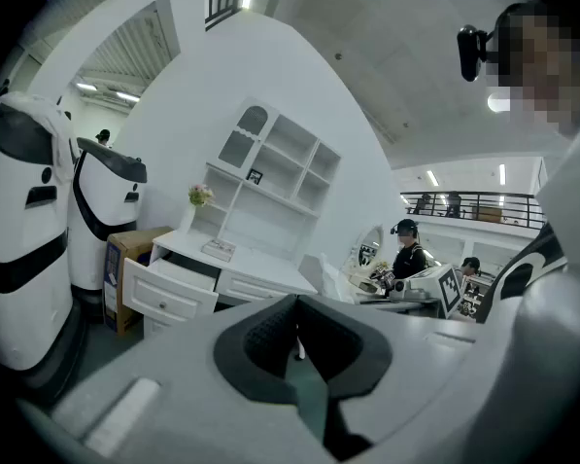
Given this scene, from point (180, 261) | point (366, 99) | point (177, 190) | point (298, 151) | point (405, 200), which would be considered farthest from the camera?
point (405, 200)

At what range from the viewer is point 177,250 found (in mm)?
651

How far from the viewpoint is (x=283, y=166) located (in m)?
1.351

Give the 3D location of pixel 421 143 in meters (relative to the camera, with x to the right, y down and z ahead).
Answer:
(4.665, -3.138, 3.577)

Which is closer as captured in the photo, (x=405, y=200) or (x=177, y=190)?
(x=177, y=190)

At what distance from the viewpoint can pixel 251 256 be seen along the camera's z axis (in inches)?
45.33

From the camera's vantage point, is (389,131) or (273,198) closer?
(273,198)

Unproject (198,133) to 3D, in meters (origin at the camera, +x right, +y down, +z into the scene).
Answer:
(-0.862, -0.901, 1.083)

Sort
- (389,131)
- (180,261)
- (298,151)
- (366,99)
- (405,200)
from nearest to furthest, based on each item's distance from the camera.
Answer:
(180,261)
(298,151)
(366,99)
(389,131)
(405,200)

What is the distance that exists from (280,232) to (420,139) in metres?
6.107

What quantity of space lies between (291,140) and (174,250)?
54.69 inches

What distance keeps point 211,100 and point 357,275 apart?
2.578 m

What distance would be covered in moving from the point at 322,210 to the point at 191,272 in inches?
43.68

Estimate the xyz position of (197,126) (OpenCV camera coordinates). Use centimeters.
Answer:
(-88.2, -97.3, 106.7)

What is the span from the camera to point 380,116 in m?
3.386

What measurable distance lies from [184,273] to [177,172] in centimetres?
93.8

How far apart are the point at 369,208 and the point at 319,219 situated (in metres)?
1.042

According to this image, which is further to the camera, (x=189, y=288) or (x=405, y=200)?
(x=405, y=200)

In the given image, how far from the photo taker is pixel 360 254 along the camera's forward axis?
1.949 m

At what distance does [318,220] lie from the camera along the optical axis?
1311 millimetres

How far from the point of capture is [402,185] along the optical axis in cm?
454.2

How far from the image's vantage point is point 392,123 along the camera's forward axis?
3.473 metres

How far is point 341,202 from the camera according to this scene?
5.527 feet
